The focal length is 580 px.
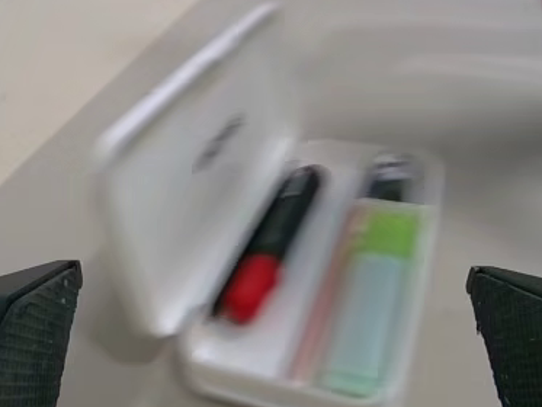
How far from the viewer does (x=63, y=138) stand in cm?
41.2

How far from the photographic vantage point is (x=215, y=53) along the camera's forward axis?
0.801ft

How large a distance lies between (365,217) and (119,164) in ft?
0.481

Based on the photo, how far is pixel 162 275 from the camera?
22.7 cm

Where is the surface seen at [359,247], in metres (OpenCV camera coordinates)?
(0.042, 0.021, 0.277)

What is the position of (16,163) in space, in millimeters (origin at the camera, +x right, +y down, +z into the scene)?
(-174, -28, 386)

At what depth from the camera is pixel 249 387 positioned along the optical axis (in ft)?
0.683

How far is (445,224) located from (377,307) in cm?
7.3

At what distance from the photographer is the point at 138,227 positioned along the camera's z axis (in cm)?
20.6

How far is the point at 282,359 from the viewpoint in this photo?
21.9 centimetres

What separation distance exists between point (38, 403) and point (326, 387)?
0.142 meters

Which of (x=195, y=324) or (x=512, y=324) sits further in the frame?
(x=195, y=324)

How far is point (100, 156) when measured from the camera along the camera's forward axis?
0.184 m

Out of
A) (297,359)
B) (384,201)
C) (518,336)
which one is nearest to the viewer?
(518,336)

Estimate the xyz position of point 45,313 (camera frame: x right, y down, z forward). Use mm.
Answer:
(-34, 16, 83)

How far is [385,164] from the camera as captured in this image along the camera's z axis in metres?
0.344

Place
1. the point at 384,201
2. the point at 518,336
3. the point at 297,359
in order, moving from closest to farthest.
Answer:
the point at 518,336 → the point at 297,359 → the point at 384,201

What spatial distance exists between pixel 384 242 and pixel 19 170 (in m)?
0.245

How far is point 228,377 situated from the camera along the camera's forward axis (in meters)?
0.210

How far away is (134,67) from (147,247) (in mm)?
354

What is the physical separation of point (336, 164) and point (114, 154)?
0.185 m

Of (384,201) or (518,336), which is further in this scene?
(384,201)
